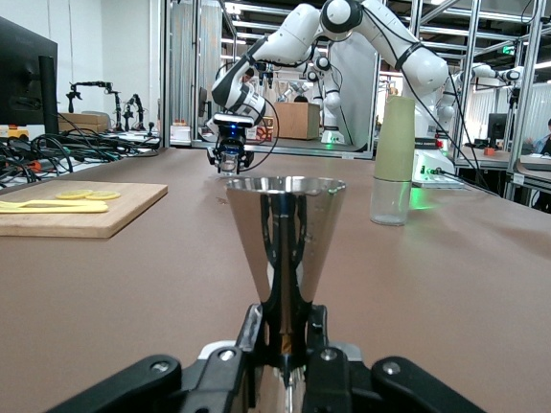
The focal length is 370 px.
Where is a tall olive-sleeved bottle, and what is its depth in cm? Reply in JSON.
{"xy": [392, 159], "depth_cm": 67.4}
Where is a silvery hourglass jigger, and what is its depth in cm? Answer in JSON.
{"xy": [284, 226], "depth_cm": 12.3}
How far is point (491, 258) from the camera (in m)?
0.539
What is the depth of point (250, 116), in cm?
105.8
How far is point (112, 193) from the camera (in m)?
0.691
